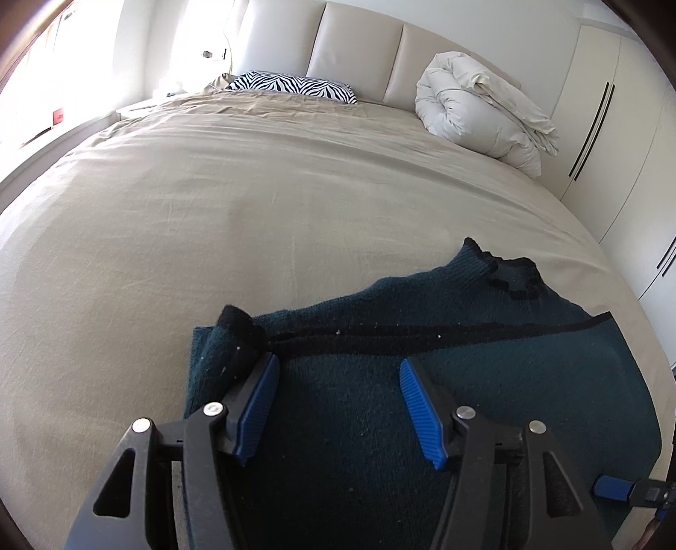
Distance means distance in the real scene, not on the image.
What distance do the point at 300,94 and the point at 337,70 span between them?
37.3cm

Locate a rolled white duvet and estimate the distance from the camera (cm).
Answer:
[478, 116], 80.9 cm

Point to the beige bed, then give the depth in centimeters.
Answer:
(209, 219), 17.9 centimeters

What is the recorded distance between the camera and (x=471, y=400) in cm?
11.3

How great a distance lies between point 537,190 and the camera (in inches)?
30.90

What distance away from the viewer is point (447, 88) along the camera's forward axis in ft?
2.880

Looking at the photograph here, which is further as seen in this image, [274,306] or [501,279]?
[501,279]

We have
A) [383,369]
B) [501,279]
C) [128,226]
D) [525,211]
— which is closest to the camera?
[383,369]

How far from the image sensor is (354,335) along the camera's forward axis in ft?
0.416

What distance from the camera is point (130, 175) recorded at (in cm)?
20.5

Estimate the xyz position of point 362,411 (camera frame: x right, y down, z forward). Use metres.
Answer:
(0.010, 0.058, 0.100)

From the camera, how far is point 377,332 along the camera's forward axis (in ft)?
0.430

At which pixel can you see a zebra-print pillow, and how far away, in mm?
[295, 83], 975 mm

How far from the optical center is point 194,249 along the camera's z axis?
0.503 ft

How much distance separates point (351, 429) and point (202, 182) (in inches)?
9.40

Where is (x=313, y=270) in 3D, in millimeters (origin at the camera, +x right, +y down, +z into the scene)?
(-16, -3, 167)

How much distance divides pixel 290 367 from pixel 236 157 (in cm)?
27.1

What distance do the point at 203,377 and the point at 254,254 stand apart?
0.096m

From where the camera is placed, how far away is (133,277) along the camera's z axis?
12.3 centimetres

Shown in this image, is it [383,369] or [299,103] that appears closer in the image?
[383,369]

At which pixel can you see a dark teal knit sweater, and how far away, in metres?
[488,382], 0.123 metres
